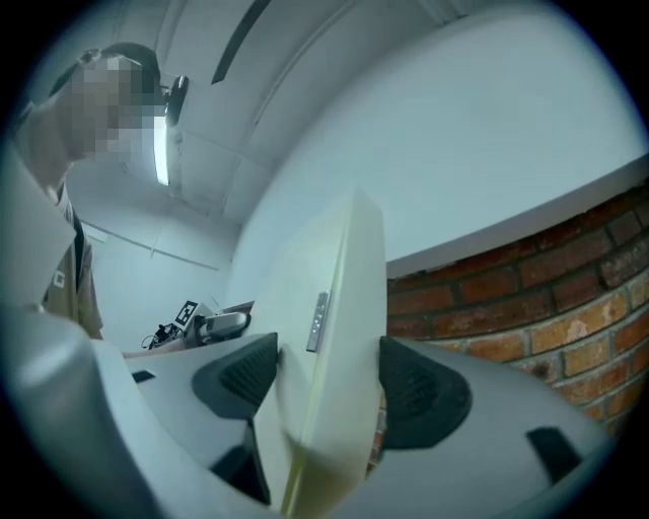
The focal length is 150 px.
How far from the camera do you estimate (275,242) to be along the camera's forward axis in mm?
753

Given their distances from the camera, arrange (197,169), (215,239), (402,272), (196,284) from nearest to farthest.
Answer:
(402,272), (197,169), (196,284), (215,239)

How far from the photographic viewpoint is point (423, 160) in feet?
0.787

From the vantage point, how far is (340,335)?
0.252ft

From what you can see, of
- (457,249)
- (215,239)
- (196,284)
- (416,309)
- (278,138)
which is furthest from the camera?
(215,239)

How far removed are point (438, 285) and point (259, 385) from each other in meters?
0.354

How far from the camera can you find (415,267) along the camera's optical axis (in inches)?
9.80

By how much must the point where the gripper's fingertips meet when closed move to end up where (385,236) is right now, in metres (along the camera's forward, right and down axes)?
(0.160, 0.116, -0.097)

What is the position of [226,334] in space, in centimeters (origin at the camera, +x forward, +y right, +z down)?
(20.7, -16.0, 11.8)

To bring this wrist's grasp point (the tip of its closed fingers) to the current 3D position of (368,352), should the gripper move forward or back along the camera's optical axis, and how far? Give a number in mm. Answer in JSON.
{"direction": "back", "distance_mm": 25}

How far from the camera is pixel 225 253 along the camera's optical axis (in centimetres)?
263.4

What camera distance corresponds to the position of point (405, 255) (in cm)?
22.8

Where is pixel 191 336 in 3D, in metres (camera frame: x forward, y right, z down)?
(0.193, -0.227, 0.127)

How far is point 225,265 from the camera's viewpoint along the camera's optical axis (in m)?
2.590

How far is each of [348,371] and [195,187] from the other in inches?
120.63

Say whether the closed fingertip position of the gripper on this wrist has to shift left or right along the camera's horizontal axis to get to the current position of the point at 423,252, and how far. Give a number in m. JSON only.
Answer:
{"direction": "right", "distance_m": 0.155}

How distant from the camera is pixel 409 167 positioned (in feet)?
0.862

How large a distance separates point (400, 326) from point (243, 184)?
245.1 cm

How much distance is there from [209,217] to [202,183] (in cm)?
86.3

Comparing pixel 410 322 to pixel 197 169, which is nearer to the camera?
pixel 410 322

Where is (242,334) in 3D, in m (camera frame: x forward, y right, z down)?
(0.212, -0.131, 0.116)

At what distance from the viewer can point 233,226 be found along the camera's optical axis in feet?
9.314

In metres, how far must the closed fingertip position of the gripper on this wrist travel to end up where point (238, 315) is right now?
0.172

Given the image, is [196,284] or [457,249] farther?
[196,284]

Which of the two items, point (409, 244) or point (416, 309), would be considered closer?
point (409, 244)

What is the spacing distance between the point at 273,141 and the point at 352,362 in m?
2.005

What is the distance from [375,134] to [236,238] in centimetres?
314.3
